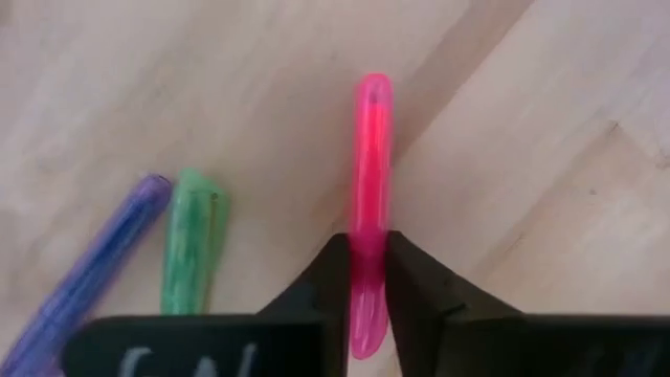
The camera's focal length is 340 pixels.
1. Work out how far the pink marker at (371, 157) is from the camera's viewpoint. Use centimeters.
9.8 centimeters
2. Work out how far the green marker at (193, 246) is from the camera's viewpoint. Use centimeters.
9.9 centimeters
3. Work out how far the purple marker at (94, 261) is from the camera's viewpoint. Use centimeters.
9.8 centimeters
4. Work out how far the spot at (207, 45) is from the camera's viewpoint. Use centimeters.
9.2 centimeters
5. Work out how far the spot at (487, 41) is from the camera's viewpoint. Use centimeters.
9.7 centimeters
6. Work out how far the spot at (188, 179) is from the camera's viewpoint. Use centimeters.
9.7 centimeters
